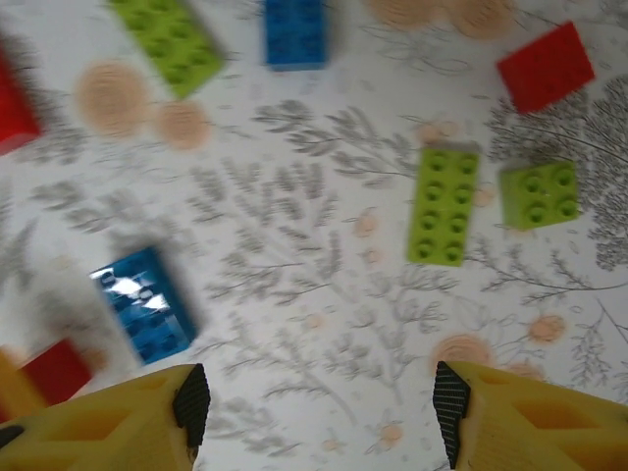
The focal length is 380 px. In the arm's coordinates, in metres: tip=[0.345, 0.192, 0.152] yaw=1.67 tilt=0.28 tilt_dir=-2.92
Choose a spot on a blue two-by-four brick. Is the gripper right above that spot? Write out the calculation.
Blue two-by-four brick: at (295, 22)
Where the gripper would land: (326, 258)
Offset right in the picture ~ -0.013 m
Offset up in the picture ~ 0.124 m
Picture right, in the arm's axes = (cos(yaw), sin(yaw)) = (cos(1.67), sin(1.67)) = (-0.099, 0.995)
Picture up, in the arm's axes = (-sin(yaw), cos(yaw)) = (-0.995, -0.099)
Move = offset right * picture right + offset up * picture up = -0.013 * (-0.099, 0.995) + 0.124 * (-0.995, -0.099) = (-0.122, -0.025) m
Target = tip + move = (0.345, 0.192) + (-0.122, -0.025) = (0.223, 0.167) m
Length of the move = sqrt((-0.122)**2 + (-0.025)**2) = 0.125 m
Lined up (within 0.02 m)? 0.125 >= 0.02, so no
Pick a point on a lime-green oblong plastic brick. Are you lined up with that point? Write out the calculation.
Lime-green oblong plastic brick: at (447, 172)
Where the gripper would land: (326, 258)
Offset right in the picture ~ 0.067 m
Offset up in the picture ~ 0.051 m
Picture right, in the arm's axes = (cos(yaw), sin(yaw)) = (cos(1.67), sin(1.67)) = (-0.099, 0.995)
Picture up, in the arm's axes = (-sin(yaw), cos(yaw)) = (-0.995, -0.099)
Move = offset right * picture right + offset up * picture up = 0.067 * (-0.099, 0.995) + 0.051 * (-0.995, -0.099) = (-0.057, 0.062) m
Target = tip + move = (0.345, 0.192) + (-0.057, 0.062) = (0.288, 0.254) m
Length of the move = sqrt((-0.057)**2 + 0.062**2) = 0.084 m
Lined up (within 0.02 m)? 0.084 >= 0.02, so no
